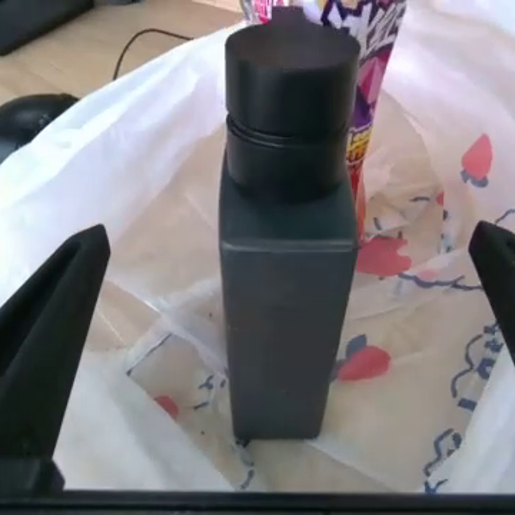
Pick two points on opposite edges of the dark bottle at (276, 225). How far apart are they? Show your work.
True size ≈ 3.1 cm
Edge pixels: (219, 225), (355, 227)
Apparent size = √((355 − 219)² + (227 − 225)²) = 136 px
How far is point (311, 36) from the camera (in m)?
0.10
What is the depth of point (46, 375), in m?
0.08
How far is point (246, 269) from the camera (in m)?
0.11
